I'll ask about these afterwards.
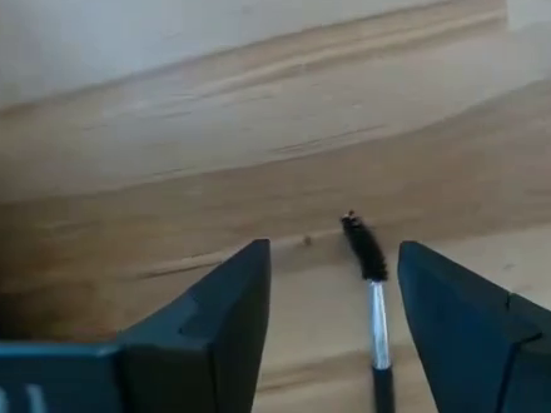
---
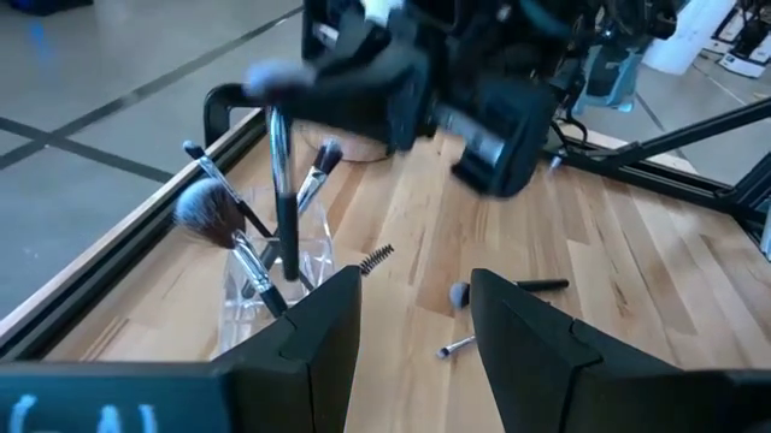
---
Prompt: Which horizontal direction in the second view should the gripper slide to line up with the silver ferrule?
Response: left

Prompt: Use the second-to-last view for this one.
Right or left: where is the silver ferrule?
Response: right

